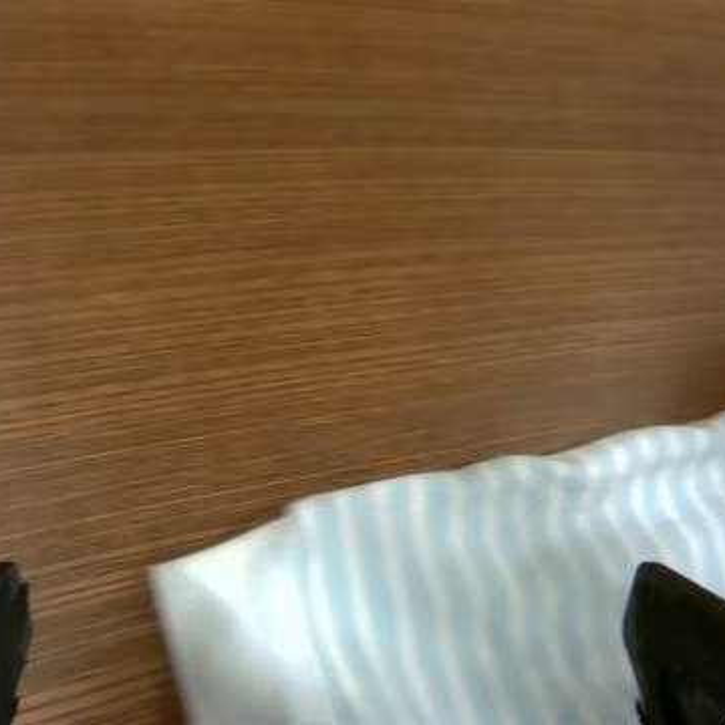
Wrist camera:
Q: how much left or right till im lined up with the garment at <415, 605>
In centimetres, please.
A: right by 2.1
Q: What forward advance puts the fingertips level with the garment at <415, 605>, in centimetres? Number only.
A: 4.9
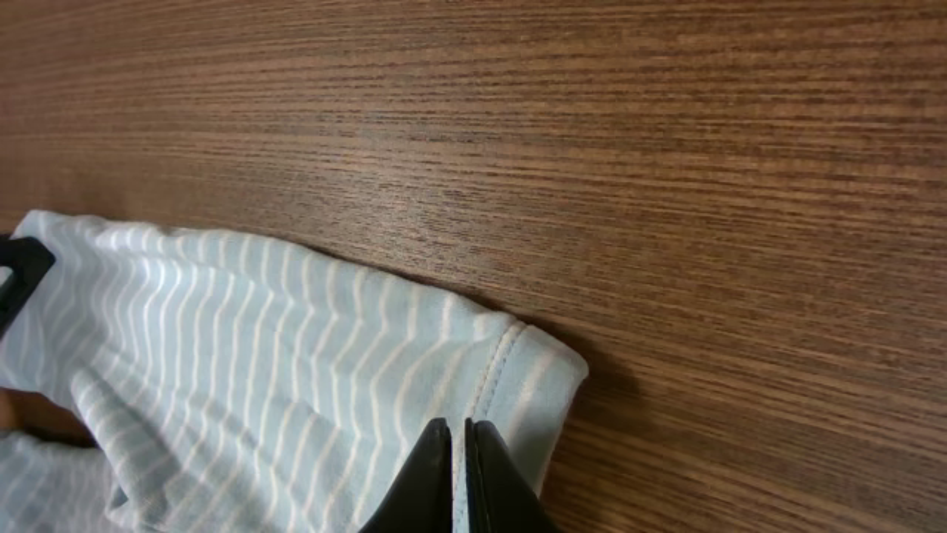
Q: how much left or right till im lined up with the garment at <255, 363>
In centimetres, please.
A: left by 7.3
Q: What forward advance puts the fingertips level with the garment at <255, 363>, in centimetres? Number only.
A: 6.2
